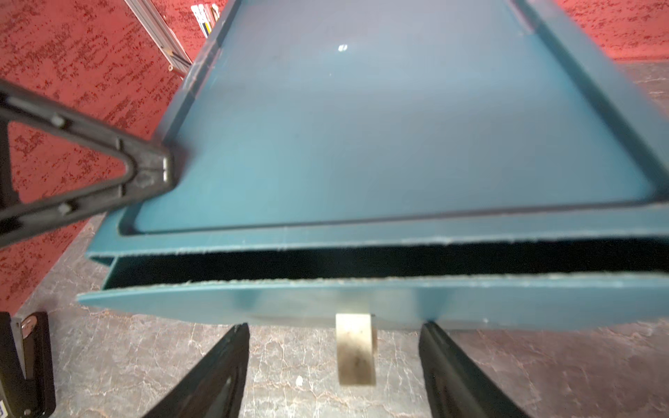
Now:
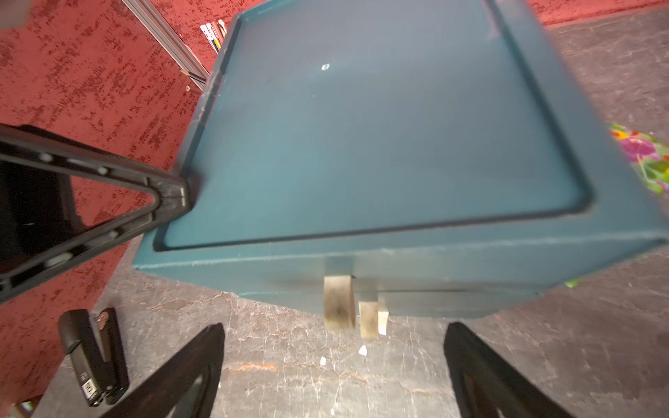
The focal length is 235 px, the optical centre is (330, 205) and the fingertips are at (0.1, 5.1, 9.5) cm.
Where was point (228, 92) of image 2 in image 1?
[224, 66]
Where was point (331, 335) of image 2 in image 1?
[310, 351]
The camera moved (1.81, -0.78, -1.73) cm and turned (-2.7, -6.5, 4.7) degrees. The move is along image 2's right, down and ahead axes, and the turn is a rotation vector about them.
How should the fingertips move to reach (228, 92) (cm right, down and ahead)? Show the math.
Match in image 1: (224, 66)
Lens distortion: small
Corrected for the turn = (224, 66) rotated by (2.7, 6.5, -4.7) degrees = (241, 66)
Parallax in y = 66 - 92 = -26 px
Pixels from centre = 66 - 205 = -139 px
Depth = (focal length * move down - pixels from centre * move ahead) / parallax = (235 * (-0.78) - (-139) * (-1.73)) / (-26) = (-183.3 - 240.47) / (-26) = -423.77 / (-26) = 16.3 cm
Right of the camera ≈ -7.1 cm
Down from the camera ≈ -7.3 cm
Offset = (right, down, depth) - fingertips = (-7.1, -7.3, 16.3) - (0.1, 5.1, 9.5) = (-7.2, -12.4, 6.8) cm
If I closed now, would that point be between the fingertips? no
